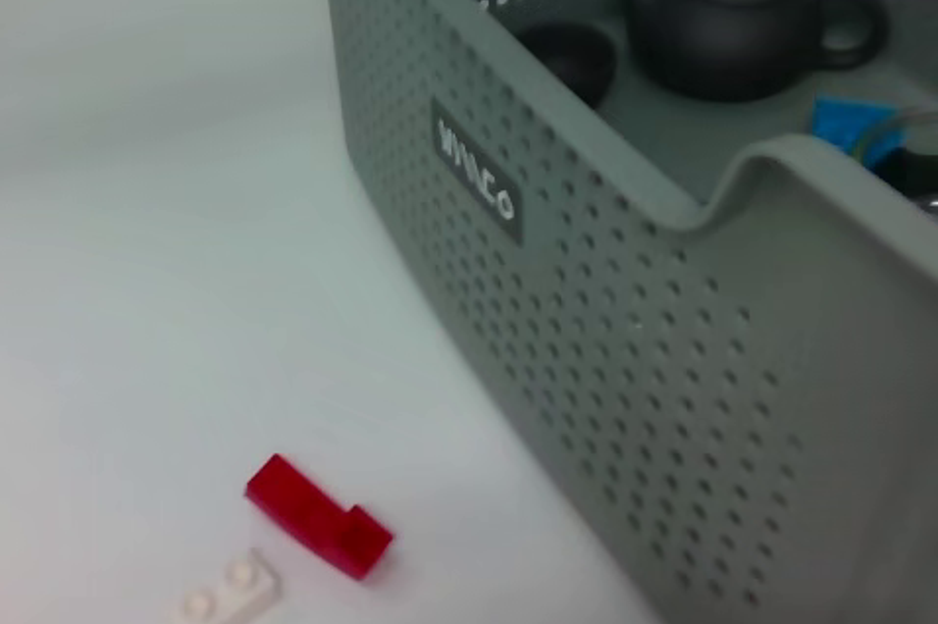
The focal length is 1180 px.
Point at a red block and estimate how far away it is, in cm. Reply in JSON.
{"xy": [346, 538], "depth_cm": 37.2}
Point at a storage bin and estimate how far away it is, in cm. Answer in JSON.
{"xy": [691, 299], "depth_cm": 26.5}
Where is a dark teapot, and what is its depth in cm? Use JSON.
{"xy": [730, 24], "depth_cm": 49.9}
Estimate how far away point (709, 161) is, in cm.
50.3
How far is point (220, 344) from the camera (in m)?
0.447
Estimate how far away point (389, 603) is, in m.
0.363
